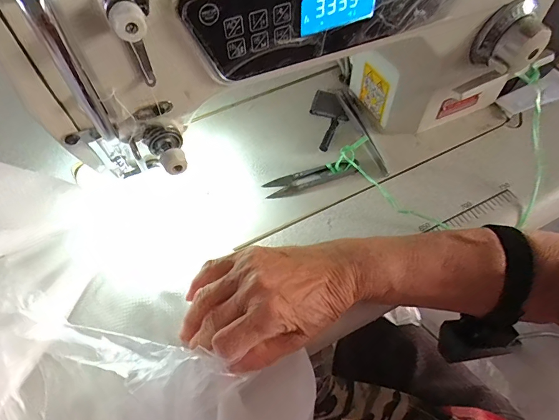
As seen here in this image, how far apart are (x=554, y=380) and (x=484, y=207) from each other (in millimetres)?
629

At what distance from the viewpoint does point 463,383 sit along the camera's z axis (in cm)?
43.3

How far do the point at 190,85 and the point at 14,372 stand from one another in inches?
9.01

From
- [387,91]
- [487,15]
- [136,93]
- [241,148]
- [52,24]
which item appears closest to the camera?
[52,24]

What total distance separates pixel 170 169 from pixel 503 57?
0.294 meters

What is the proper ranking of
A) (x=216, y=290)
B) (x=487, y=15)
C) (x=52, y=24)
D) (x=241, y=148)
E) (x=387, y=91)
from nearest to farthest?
(x=52, y=24), (x=216, y=290), (x=487, y=15), (x=387, y=91), (x=241, y=148)

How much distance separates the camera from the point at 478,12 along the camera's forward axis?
312 millimetres

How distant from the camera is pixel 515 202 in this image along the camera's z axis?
36.4 centimetres

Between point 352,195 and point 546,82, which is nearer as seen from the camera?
point 352,195

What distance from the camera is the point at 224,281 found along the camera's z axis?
28.3 cm

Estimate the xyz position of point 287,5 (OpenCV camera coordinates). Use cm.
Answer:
(0.5, -12.4, 23.1)

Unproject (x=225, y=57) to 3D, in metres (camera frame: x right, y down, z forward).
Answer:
(-0.034, -0.096, 0.240)

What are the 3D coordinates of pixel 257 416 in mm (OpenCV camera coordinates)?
(-19, 175, 322)

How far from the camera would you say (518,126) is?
402mm

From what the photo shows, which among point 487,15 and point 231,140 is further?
point 231,140

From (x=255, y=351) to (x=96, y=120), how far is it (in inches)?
7.32

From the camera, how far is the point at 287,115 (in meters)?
0.445

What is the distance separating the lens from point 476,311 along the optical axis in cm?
30.6

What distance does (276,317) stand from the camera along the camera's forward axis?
10.05 inches

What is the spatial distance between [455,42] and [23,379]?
1.391ft

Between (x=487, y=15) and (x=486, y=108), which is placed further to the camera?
(x=486, y=108)

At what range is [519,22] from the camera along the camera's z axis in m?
0.311

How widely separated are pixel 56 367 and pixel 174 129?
0.191 m
